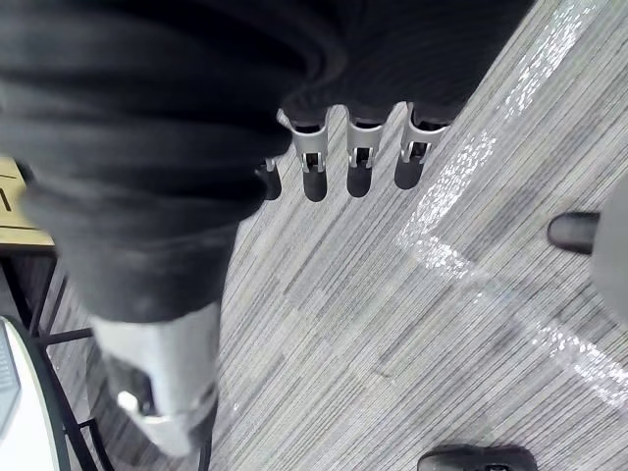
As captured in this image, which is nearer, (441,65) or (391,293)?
(441,65)

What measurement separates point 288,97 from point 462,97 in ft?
0.189

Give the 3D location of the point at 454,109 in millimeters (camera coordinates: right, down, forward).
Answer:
(46, -42, 90)

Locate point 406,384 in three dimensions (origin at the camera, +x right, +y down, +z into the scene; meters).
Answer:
(0.207, 0.277, 0.600)

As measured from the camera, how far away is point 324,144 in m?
0.138

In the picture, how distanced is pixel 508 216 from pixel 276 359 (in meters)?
0.608

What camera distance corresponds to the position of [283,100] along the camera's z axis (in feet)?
0.196

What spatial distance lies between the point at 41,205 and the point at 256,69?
46mm

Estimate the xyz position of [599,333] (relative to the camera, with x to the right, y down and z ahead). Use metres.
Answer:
(0.468, 0.137, 0.463)

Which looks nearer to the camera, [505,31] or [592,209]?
[505,31]

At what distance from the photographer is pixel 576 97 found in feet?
1.574

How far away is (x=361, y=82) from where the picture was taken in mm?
74

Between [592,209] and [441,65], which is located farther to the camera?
[592,209]

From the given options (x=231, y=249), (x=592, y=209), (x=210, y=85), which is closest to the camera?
(x=210, y=85)

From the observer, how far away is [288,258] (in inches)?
29.11

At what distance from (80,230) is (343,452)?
2.615 feet

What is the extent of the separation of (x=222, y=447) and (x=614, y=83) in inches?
47.99

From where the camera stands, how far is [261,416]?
808mm

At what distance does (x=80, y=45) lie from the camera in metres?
0.041

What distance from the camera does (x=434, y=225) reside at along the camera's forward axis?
579 millimetres

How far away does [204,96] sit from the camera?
0.042 metres

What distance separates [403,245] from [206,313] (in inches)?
23.03

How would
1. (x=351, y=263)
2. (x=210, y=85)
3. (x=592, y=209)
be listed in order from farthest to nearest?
(x=351, y=263)
(x=592, y=209)
(x=210, y=85)
